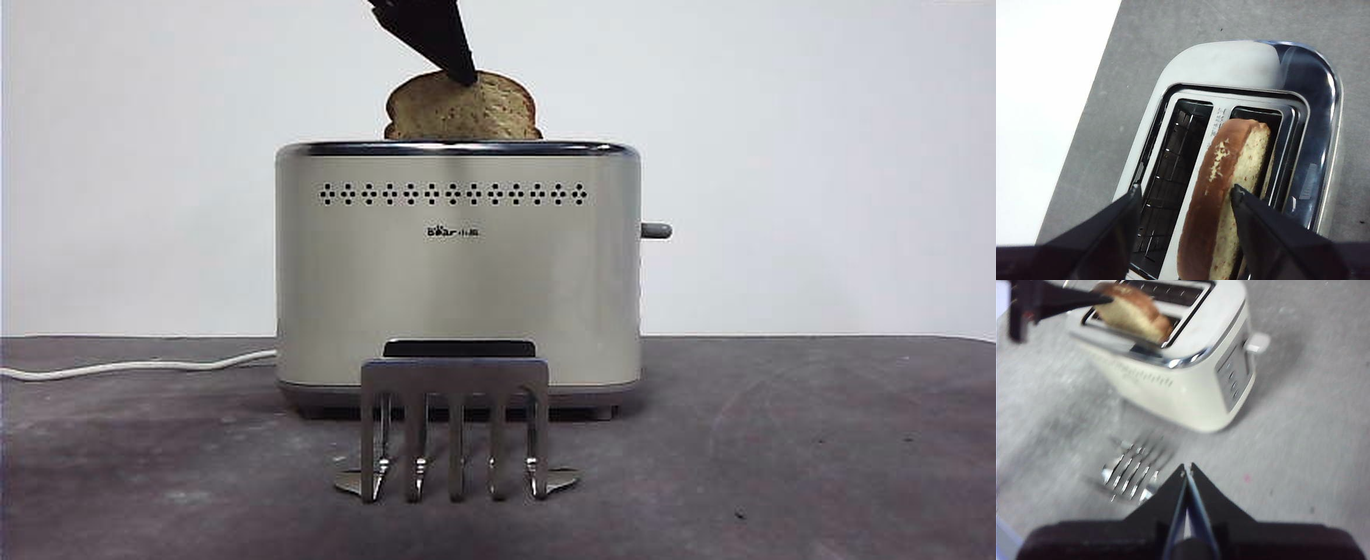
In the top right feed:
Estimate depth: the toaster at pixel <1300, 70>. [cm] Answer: 18.4 cm
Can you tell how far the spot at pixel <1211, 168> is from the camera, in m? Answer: 0.149 m
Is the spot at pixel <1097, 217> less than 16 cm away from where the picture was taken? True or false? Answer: true
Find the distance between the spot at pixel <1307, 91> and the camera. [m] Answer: 0.178 m
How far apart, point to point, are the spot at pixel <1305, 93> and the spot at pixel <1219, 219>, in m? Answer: 0.103 m
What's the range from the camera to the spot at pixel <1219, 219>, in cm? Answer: 14.0 cm
